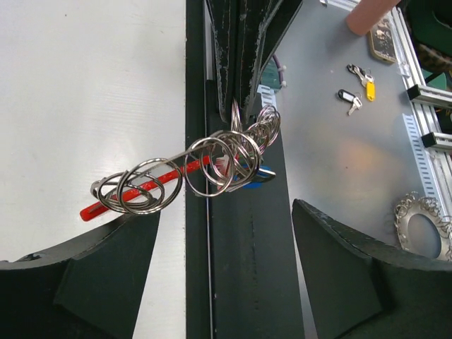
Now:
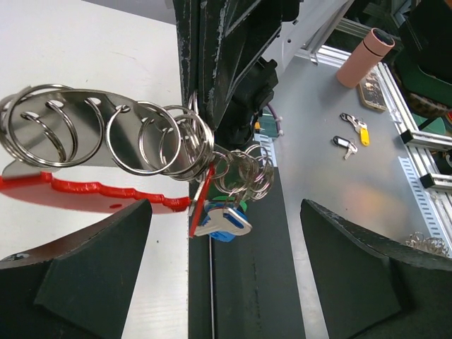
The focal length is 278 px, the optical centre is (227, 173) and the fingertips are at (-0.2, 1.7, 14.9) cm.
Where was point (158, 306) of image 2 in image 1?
[156, 262]
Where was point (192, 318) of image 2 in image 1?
[189, 272]
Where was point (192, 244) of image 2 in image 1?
[189, 200]
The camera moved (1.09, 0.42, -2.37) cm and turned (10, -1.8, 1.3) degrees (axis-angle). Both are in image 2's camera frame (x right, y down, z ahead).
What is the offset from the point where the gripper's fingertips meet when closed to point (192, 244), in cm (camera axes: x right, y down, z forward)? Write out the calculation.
In image 1: (189, 200)
Lens distortion: small
Without the rotation = (189, 200) rotated by (-10, 1.8, -1.3) degrees = (198, 251)
Disparity in y = 251 - 244 = 7 px, too small to triangulate
Depth by eye ≈ 39.9 cm
Right of the camera = (x - centre x) × depth / focal length = (192 - 227) × 39.9 / 278 = -5.0 cm
Down from the camera = (y - centre y) × depth / focal length = (244 - 173) × 39.9 / 278 = 10.2 cm
Offset = (right, down, depth) - fingertips = (-5.0, 10.2, 39.9) - (-0.2, 1.7, 14.9) = (-4.8, 8.5, 25.0) cm
Between the fingers? no
